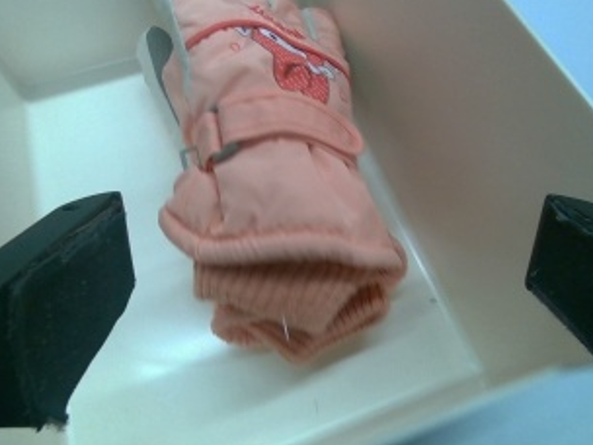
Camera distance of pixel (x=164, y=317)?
roughly 225 mm
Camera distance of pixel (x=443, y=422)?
roughly 207 mm
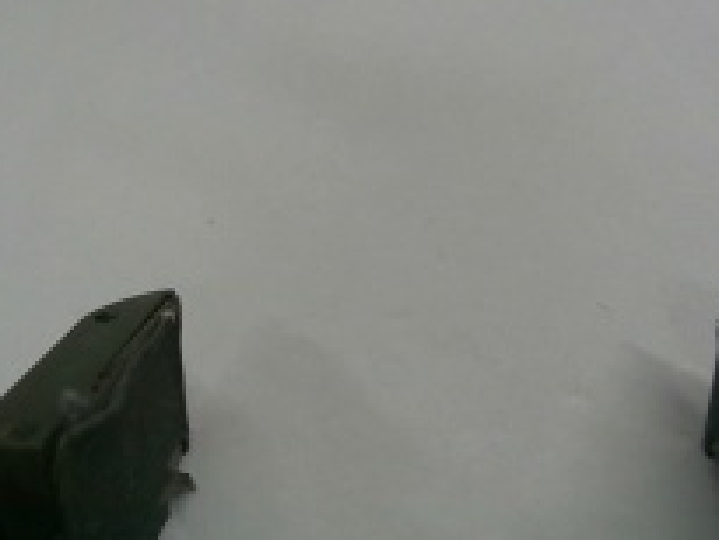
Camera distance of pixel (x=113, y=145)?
roughly 137 mm
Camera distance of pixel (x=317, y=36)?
roughly 148 mm
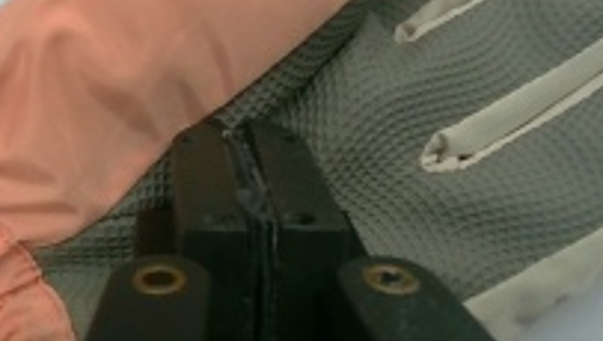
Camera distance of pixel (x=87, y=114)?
roughly 108 mm
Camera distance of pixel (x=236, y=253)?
roughly 78 mm
